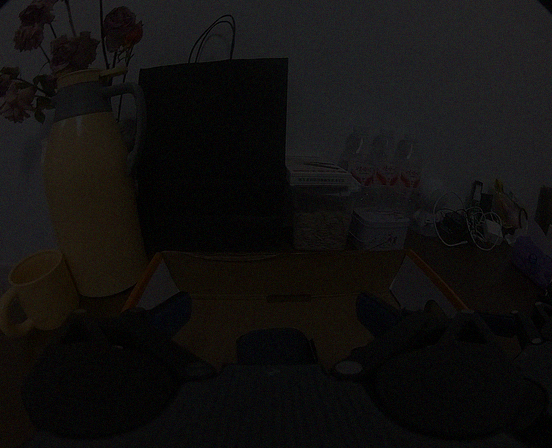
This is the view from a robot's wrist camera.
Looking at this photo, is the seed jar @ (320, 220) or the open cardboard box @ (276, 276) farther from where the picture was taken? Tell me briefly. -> Probably the seed jar.
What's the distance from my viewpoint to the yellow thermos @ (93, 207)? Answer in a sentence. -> It's about 10.5 inches away.
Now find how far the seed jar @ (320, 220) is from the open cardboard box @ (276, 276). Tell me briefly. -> Around 6.2 inches, point to point.
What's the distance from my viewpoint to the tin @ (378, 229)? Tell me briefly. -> About 17.6 inches from the camera.
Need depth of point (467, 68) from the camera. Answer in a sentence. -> It's roughly 17.7 inches from the lens.
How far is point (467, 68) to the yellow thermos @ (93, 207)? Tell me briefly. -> Roughly 33.8 inches in a straight line.
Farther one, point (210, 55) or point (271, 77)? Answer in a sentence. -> Point (210, 55) is farther.
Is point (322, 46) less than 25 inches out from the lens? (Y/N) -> Y
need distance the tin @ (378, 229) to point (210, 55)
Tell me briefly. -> Estimated: 18.6 inches.
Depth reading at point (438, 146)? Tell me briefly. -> Close to 21.0 inches.
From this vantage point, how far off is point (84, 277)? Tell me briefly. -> About 11.1 inches.
